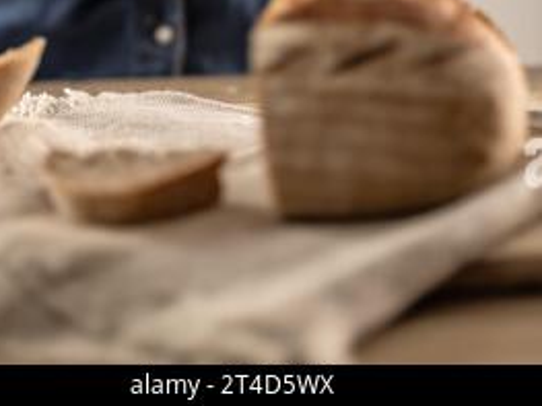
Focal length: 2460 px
[request] From where this photo was taken, how far away is the loaf of bread at pixel [382, 95] (m)? Just the number.
[reply] 1.2
[request] What's the depth to pixel [423, 106] (m)? Just the number.
[reply] 1.2
[request] what's the real distance pixel [15, 233] to the loaf of bread at pixel [382, 95]
Measure in m. Just the number.
[reply] 0.2
[request] Depth of pixel [454, 244] from the viewer (m)? Just the number.
[reply] 1.2
[request] depth of pixel [15, 233]
Measure in m. Just the number.
[reply] 1.2
[request] From this vantage point, how far off is pixel [400, 50] (m)? Just the number.
[reply] 1.2
